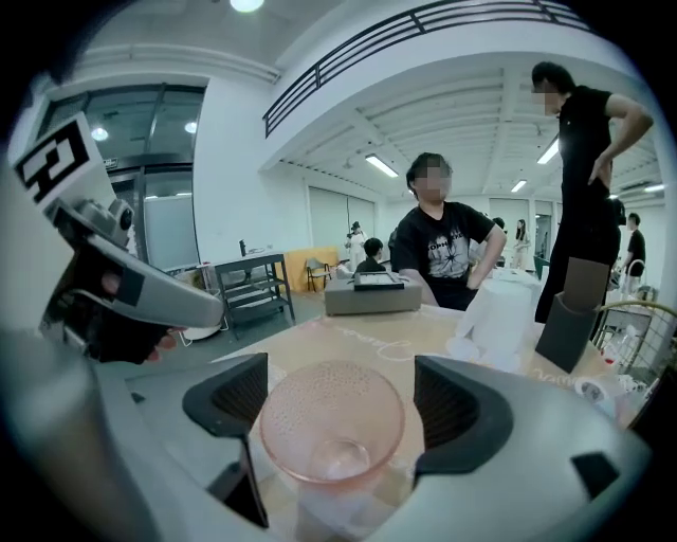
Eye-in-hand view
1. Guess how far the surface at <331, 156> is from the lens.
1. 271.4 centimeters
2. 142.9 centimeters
1
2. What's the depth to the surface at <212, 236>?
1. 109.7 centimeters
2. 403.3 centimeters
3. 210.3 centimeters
3
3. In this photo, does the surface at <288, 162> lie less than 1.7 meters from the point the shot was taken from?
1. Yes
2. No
2
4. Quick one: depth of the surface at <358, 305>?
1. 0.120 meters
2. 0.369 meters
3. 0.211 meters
2
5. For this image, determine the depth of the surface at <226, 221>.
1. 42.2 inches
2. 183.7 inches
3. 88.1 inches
3
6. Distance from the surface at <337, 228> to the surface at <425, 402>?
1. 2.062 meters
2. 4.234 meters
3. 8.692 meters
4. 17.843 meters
2
